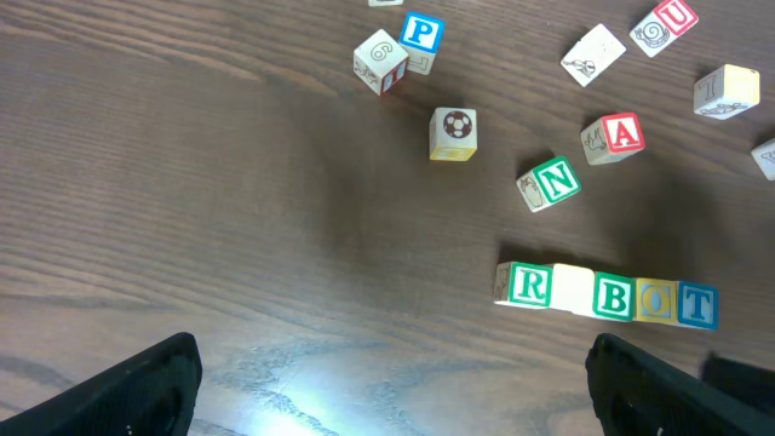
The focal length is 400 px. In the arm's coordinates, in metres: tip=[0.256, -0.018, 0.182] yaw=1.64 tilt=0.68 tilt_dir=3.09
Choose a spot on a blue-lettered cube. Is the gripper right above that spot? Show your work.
Blue-lettered cube: pixel (424, 28)
Where the gripper would land: (360, 322)
Error right in the image ≈ 0.041 m
Error up in the image ≈ 0.217 m
Image right, in the arm's axes = (cos(yaw), sin(yaw)) = (cos(1.64), sin(1.64)) = (-0.069, 0.998)
Image up, in the arm's axes = (-sin(yaw), cos(yaw)) = (-0.998, -0.069)
Move = error right × image right + error up × image up = 0.041 × (-0.069, 0.998) + 0.217 × (-0.998, -0.069) = (-0.219, 0.026) m
New position = tip + move = (0.256, -0.018) + (-0.219, 0.026) = (0.037, 0.008) m
Distance to move = √((-0.219)² + 0.026²) = 0.221 m
Lined up (within 0.02 m)? 0.221 ≥ 0.02, so no
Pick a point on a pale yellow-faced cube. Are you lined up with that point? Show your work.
Pale yellow-faced cube: pixel (453, 121)
Where the gripper would land: (360, 322)
Error right in the image ≈ 0.062 m
Error up in the image ≈ 0.142 m
Image right, in the arm's axes = (cos(yaw), sin(yaw)) = (cos(1.64), sin(1.64)) = (-0.069, 0.998)
Image up, in the arm's axes = (-sin(yaw), cos(yaw)) = (-0.998, -0.069)
Move = error right × image right + error up × image up = 0.062 × (-0.069, 0.998) + 0.142 × (-0.998, -0.069) = (-0.146, 0.052) m
New position = tip + move = (0.256, -0.018) + (-0.146, 0.052) = (0.110, 0.034) m
Distance to move = √((-0.146)² + 0.052²) = 0.155 m
Lined up (within 0.02 m)? 0.155 ≥ 0.02, so no
